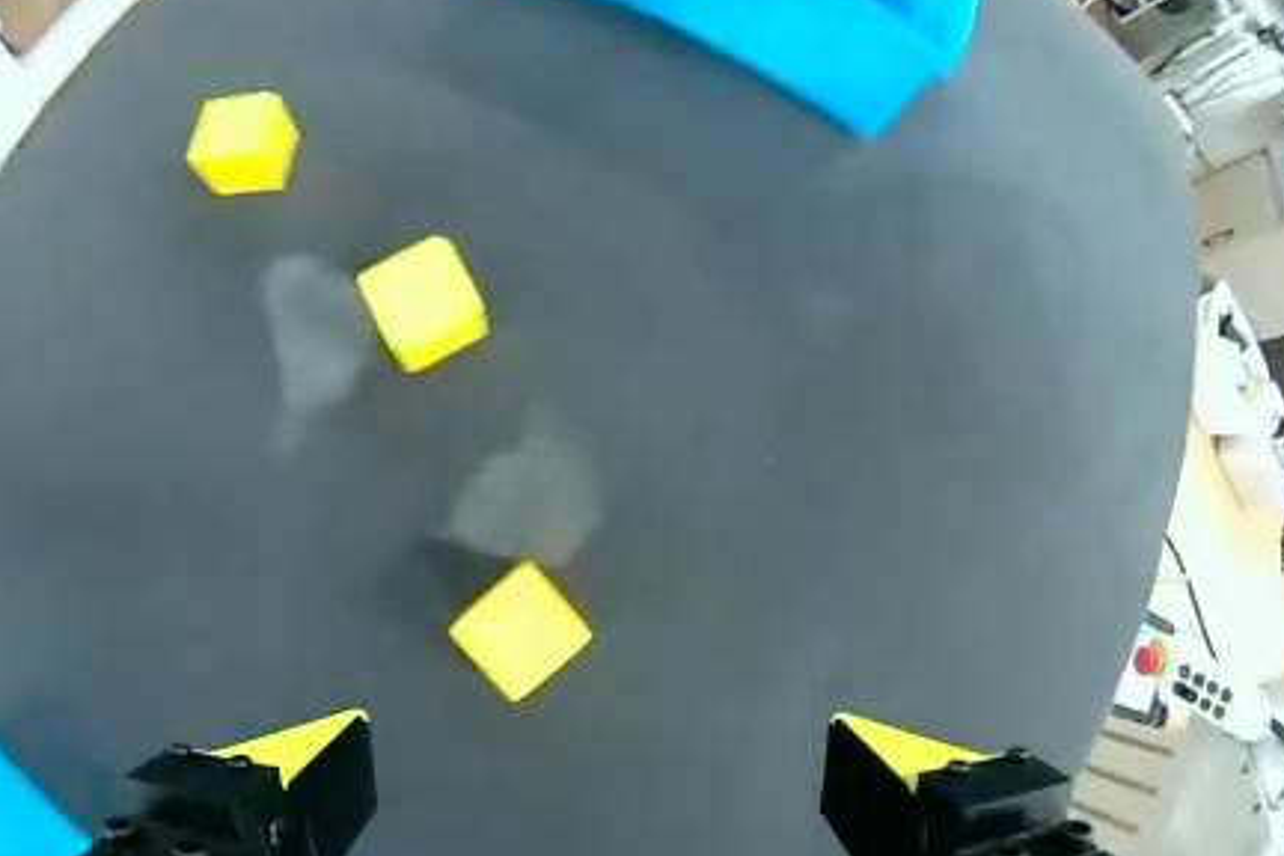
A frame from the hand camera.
In reality, the yellow cube at (x=518, y=631) is 3.3 cm wide.
In this image, the depth of the yellow cube at (x=518, y=631) is roughly 18.3 cm.
